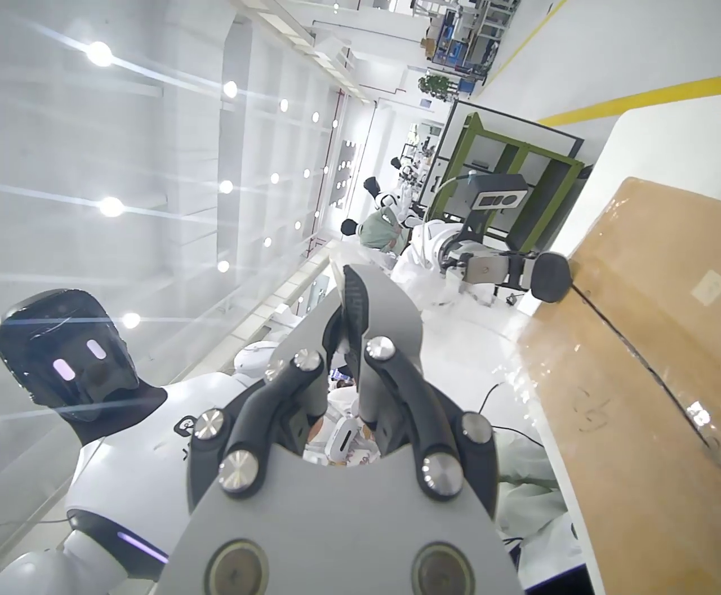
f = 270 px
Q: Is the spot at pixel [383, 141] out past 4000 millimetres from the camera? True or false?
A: true
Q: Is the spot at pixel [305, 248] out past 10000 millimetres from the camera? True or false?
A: false
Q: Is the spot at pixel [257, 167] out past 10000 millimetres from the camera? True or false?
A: false
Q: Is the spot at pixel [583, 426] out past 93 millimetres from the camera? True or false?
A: true
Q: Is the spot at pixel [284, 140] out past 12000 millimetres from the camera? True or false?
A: false
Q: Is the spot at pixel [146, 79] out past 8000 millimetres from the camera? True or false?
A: false
